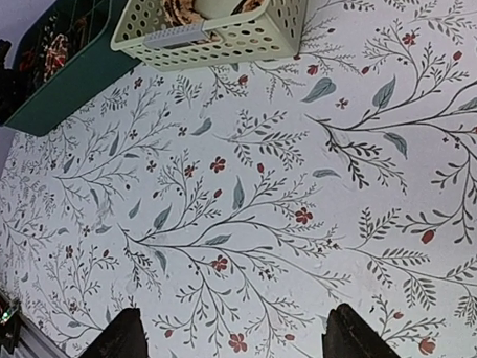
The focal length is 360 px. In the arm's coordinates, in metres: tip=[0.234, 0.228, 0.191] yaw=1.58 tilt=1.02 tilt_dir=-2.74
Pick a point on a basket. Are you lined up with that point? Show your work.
Basket: pixel (265, 32)
Going straight down, the gripper lands at: (367, 303)
Gap right in the picture ≈ -0.040 m
Gap up in the picture ≈ 0.229 m
Picture right, in the arm's axes = (cos(yaw), sin(yaw)) = (cos(1.58), sin(1.58)) = (-0.009, 1.000)
Picture up, in the arm's axes = (-sin(yaw), cos(yaw)) = (-1.000, -0.009)
Move = gap right × picture right + gap up × picture up = -0.040 × (-0.009, 1.000) + 0.229 × (-1.000, -0.009) = (-0.229, -0.042) m
New position = tip + move = (0.234, 0.228) + (-0.229, -0.042) = (0.005, 0.186) m
Distance to move = √((-0.229)² + (-0.042)²) = 0.233 m
Lined up (within 0.02 m)? 0.233 ≥ 0.02, so no
